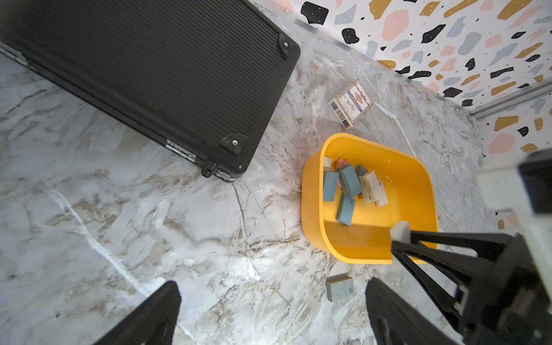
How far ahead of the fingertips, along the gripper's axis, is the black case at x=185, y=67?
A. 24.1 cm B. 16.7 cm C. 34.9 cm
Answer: B
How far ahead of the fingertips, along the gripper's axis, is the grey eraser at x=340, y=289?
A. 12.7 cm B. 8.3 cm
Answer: A
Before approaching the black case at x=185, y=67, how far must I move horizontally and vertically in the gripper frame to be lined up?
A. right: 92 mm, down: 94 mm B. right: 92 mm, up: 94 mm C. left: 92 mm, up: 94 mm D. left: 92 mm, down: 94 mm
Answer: C
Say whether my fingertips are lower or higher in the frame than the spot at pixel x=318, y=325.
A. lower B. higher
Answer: B
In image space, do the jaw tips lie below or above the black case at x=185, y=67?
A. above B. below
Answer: B
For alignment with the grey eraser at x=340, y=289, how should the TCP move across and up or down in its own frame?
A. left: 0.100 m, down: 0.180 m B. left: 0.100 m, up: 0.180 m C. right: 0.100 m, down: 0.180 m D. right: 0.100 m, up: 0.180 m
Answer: C
